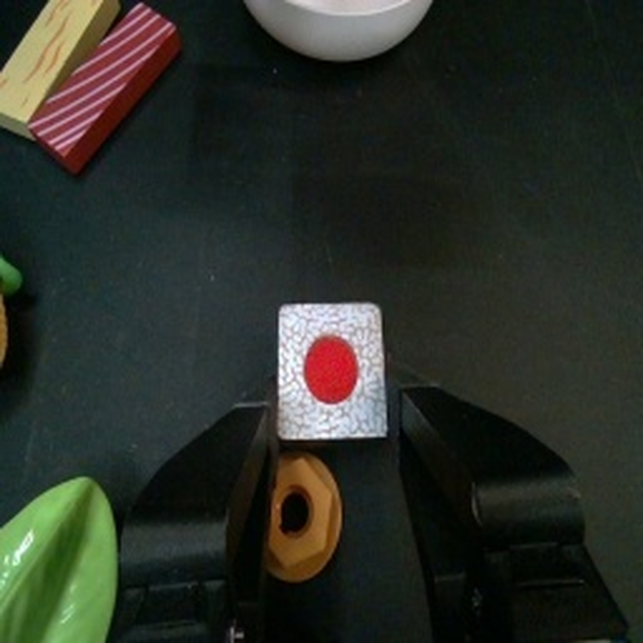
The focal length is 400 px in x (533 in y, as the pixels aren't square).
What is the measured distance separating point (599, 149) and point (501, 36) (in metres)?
0.063

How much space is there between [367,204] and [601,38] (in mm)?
147

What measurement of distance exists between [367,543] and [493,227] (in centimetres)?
10.8

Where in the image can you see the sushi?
(332, 372)

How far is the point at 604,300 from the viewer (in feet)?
0.520

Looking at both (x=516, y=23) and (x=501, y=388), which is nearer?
(x=501, y=388)

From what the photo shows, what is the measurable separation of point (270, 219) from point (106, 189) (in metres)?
0.066

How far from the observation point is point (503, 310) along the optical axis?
0.155m

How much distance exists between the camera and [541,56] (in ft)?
0.635

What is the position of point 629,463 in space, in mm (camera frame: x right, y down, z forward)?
(111, 38, 141)

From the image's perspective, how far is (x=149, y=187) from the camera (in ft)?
0.518

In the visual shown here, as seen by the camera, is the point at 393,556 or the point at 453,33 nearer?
the point at 393,556

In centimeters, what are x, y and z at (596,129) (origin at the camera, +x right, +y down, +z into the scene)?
(12.8, -6.9, 18.3)

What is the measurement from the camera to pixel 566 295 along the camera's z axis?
0.158 m

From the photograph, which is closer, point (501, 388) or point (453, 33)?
point (501, 388)

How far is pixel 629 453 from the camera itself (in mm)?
142

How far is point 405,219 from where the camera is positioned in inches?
6.41

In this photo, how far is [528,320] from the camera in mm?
154
